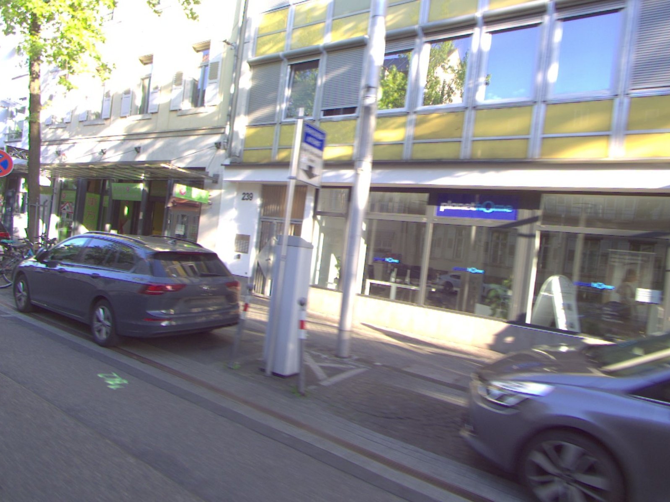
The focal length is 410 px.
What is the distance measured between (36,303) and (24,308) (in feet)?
1.51

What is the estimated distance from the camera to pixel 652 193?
6613mm

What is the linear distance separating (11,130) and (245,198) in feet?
57.2

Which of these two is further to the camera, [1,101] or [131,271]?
[1,101]

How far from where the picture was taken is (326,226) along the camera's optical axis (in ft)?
36.1

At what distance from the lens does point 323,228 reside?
35.9 feet

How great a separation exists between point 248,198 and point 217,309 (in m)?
6.37

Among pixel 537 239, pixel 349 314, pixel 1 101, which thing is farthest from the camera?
pixel 1 101

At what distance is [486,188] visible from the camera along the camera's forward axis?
26.0 feet

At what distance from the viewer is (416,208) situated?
12.4 metres

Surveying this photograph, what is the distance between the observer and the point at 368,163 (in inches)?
244

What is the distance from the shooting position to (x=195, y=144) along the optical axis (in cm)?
1314

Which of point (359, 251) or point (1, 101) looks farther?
point (1, 101)

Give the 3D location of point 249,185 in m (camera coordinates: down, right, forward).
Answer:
(-1.79, -2.38, 11.87)

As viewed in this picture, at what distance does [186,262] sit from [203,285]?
0.44 m

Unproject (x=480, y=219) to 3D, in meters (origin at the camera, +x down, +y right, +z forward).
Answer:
(-0.61, 2.92, 8.14)

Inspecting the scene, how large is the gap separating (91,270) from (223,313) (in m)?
1.93

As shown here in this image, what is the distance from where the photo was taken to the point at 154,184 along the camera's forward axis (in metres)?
17.3

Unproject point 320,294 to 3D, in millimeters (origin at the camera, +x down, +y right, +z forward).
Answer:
(1023, -343, 10154)

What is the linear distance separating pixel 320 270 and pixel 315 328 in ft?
9.70

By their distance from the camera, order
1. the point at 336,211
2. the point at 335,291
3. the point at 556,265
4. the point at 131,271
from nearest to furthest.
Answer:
the point at 131,271 < the point at 335,291 < the point at 336,211 < the point at 556,265

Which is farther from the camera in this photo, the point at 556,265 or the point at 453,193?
the point at 556,265

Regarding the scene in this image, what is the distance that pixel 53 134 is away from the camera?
18.7 metres
